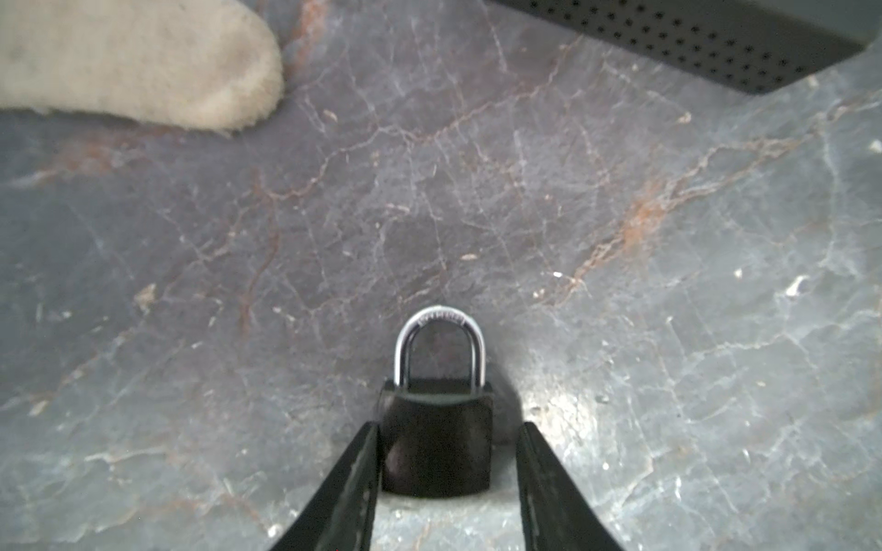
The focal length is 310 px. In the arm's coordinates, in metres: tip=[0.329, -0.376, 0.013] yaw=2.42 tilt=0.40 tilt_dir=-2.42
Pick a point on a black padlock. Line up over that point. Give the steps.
Black padlock: pixel (436, 414)
Spot straight below the gripper: (444, 444)
Gap right in the image: about -0.003 m
Gap up in the image: about 0.014 m
Image right, in the arm's axes = (cos(yaw), sin(yaw)) = (cos(2.42), sin(2.42)) = (-0.751, 0.661)
Image up, in the arm's axes = (-sin(yaw), cos(yaw)) = (-0.661, -0.751)
Move = gap right * image right + gap up * image up = -0.003 * (-0.751, 0.661) + 0.014 * (-0.661, -0.751) = (-0.007, -0.012) m
Goal = tip + move = (0.329, -0.376) + (-0.007, -0.012) = (0.322, -0.388) m
Length of the move = sqrt((-0.007)^2 + (-0.012)^2) = 0.014 m
Lined up already (within 0.02 m)? 0.014 < 0.02, so yes
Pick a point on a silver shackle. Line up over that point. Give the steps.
Silver shackle: pixel (436, 312)
Spot straight below the gripper: (444, 444)
Gap right in the image: about -0.003 m
Gap up in the image: about 0.038 m
Image right, in the arm's axes = (cos(yaw), sin(yaw)) = (cos(2.42), sin(2.42)) = (-0.751, 0.661)
Image up, in the arm's axes = (-sin(yaw), cos(yaw)) = (-0.661, -0.751)
Move = gap right * image right + gap up * image up = -0.003 * (-0.751, 0.661) + 0.038 * (-0.661, -0.751) = (-0.023, -0.031) m
Goal = tip + move = (0.329, -0.376) + (-0.023, -0.031) = (0.306, -0.407) m
Length of the move = sqrt((-0.023)^2 + (-0.031)^2) = 0.039 m
Lined up already (within 0.02 m)? 0.039 >= 0.02, so no
